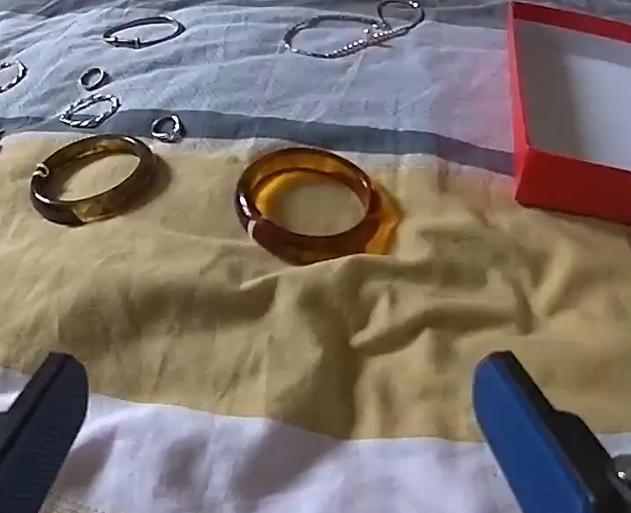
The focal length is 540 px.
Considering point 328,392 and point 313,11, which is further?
point 313,11

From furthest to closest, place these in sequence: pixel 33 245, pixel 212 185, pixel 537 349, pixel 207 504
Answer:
pixel 212 185
pixel 33 245
pixel 537 349
pixel 207 504

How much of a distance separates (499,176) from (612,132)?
0.11 m

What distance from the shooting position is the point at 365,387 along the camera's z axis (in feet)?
0.72

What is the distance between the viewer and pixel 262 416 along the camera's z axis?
205mm

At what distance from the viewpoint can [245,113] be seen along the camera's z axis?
1.109 ft

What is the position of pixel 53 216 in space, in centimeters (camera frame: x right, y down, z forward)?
(-14.2, -2.0, 26.9)

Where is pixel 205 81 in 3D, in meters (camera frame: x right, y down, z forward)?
(-0.078, -0.124, 0.365)

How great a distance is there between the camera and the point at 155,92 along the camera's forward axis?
35.7 cm

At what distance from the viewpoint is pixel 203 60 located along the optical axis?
388 millimetres

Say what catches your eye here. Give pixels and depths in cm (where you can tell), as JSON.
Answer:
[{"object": "orange amber bangle", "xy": [311, 202]}, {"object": "thin silver cuff", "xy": [144, 30], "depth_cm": 43.0}, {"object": "dark amber bangle", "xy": [93, 180]}]

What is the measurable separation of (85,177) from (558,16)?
38.1 centimetres

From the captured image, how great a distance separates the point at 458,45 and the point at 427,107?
0.364 feet

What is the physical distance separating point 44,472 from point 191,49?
1.250ft

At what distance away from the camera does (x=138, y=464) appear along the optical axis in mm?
185

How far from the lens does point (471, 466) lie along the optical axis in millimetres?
192

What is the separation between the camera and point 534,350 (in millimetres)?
226

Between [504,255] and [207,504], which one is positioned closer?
[207,504]
